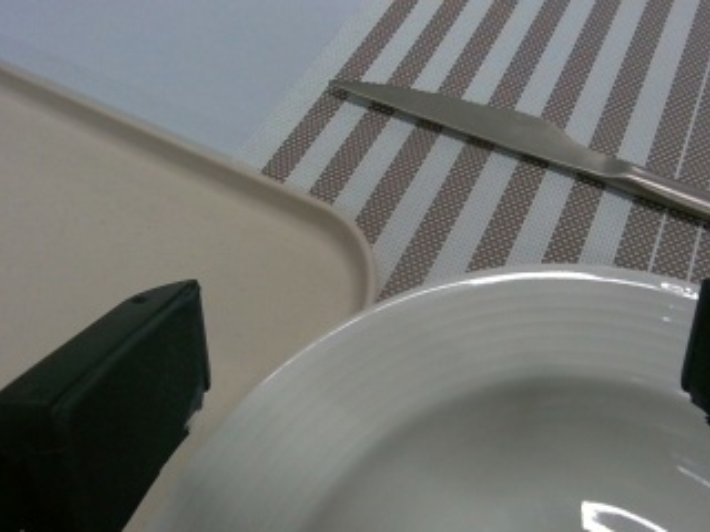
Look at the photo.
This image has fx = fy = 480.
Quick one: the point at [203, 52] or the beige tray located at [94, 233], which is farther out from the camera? the point at [203, 52]
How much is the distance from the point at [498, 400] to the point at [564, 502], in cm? approx. 3.4 centimeters
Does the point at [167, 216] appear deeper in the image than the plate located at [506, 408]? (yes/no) yes
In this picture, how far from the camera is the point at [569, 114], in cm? approx. 19.3 centimeters
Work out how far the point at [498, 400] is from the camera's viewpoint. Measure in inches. approx. 4.8 inches
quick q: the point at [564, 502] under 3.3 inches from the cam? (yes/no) no
